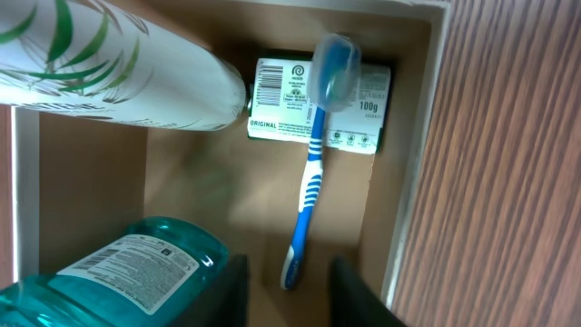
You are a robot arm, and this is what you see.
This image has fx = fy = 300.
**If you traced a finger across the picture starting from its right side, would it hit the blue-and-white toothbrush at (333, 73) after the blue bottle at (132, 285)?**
no

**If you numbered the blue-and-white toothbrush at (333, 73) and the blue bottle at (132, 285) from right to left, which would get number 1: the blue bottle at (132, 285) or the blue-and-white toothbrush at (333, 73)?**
the blue-and-white toothbrush

